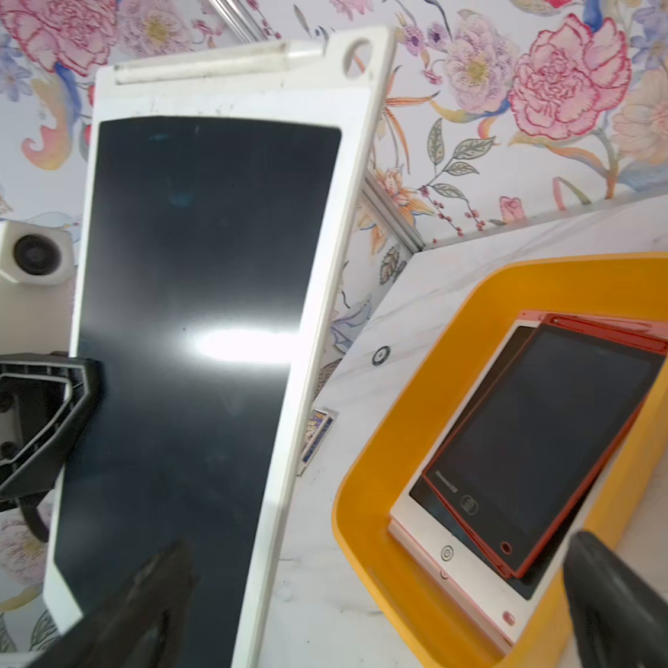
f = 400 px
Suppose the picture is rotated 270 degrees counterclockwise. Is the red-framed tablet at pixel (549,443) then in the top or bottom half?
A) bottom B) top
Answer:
A
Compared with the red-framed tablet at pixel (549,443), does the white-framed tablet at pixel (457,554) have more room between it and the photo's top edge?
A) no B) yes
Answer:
B
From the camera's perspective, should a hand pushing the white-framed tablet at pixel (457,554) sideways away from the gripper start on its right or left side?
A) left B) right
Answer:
A
